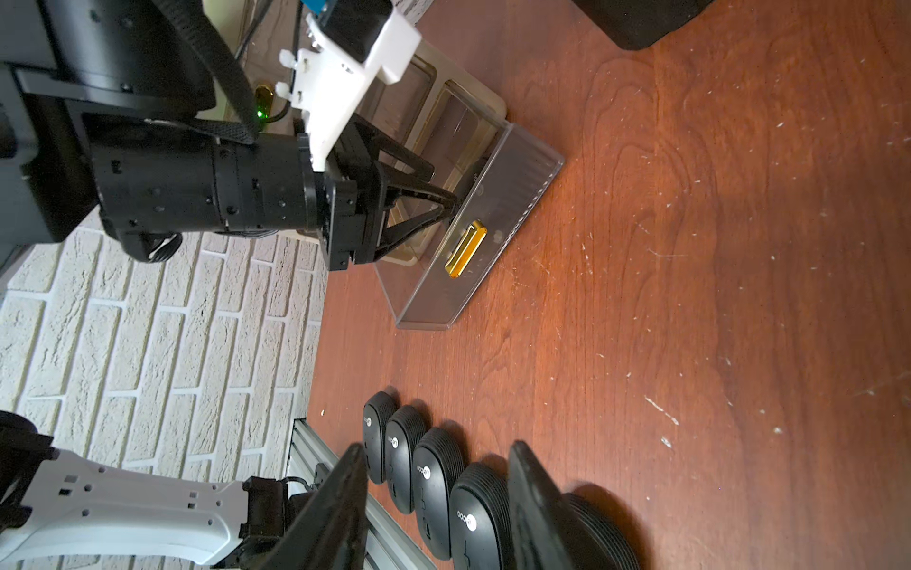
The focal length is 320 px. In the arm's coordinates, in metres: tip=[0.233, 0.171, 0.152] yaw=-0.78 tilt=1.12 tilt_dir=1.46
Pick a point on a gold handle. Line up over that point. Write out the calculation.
Gold handle: at (476, 232)
Going straight down, the gripper lands at: (651, 433)
Error right in the image ≈ -0.088 m
Error up in the image ≈ 0.137 m
Image right, in the arm's axes = (cos(yaw), sin(yaw)) = (cos(-0.78), sin(-0.78)) = (0.711, -0.703)
Image up, in the arm's axes = (-sin(yaw), cos(yaw)) = (0.703, 0.711)
Move = error right × image right + error up × image up = -0.088 × (0.711, -0.703) + 0.137 × (0.703, 0.711) = (0.034, 0.159) m
Goal = tip + move = (0.233, 0.171) + (0.034, 0.159) = (0.267, 0.330) m
Length of the move = √(0.034² + 0.159²) = 0.163 m
Lined up before the move (within 0.02 m)? 0.163 ≥ 0.02, so no
